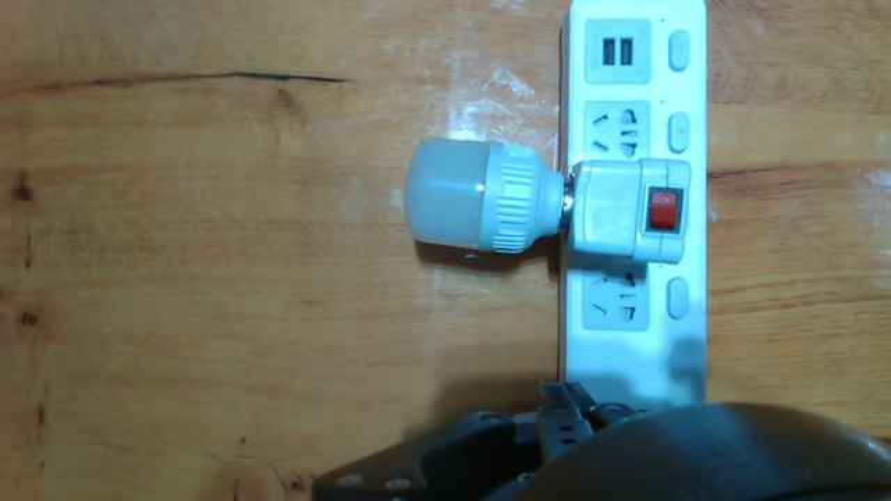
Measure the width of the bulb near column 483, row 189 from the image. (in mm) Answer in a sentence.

In reality, the bulb near column 483, row 189 is 46 mm wide.

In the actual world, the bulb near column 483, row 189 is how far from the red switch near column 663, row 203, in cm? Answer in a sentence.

The straight-line distance between the bulb near column 483, row 189 and the red switch near column 663, row 203 is 7 cm.

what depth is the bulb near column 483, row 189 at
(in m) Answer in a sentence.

In camera coordinates, the bulb near column 483, row 189 has a depth of 0.26 m.

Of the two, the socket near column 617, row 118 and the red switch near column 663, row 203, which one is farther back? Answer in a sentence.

Of the socket near column 617, row 118 and the red switch near column 663, row 203, the one with the larger depth is the socket.

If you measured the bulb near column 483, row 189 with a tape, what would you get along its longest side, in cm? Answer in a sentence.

The span of the bulb near column 483, row 189 along its longest direction is 7 cm.

